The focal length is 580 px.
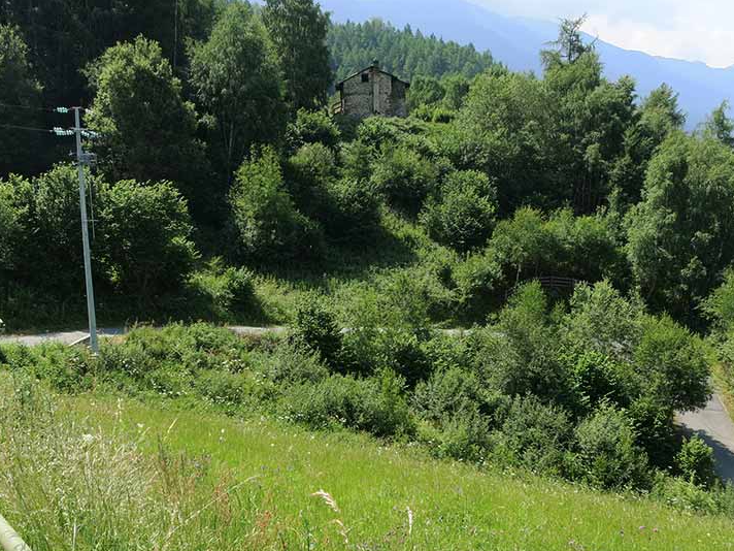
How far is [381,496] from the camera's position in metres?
8.53

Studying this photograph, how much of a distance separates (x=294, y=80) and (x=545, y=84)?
80.8 ft

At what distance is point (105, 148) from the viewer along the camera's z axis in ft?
121

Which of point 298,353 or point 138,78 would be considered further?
point 138,78

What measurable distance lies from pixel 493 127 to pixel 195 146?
97.0ft

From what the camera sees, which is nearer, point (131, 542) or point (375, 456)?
point (131, 542)

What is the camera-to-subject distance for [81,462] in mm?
3500

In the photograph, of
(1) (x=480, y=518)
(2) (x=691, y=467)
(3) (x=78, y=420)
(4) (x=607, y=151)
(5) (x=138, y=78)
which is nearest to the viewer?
(3) (x=78, y=420)

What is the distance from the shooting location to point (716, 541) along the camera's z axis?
974 centimetres

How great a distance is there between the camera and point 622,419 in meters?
22.4

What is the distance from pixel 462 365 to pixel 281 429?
39.7 ft

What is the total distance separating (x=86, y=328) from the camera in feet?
91.4

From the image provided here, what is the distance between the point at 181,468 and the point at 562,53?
233 ft

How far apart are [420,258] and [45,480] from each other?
4088cm

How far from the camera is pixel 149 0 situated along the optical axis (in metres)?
46.2

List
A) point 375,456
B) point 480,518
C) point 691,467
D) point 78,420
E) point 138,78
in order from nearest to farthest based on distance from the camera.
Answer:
point 78,420 < point 480,518 < point 375,456 < point 691,467 < point 138,78

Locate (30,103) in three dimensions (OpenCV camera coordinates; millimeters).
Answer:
(-23218, -11843, 37051)

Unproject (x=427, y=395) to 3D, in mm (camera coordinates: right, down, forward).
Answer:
(2206, 4621, 22892)

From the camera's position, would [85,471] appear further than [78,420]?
No

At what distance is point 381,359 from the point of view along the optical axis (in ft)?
81.4

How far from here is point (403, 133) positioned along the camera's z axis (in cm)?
6136

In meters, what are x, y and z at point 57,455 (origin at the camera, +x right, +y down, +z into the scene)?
(-2.01, 1.16, 3.56)

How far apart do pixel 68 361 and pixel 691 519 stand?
57.5 ft
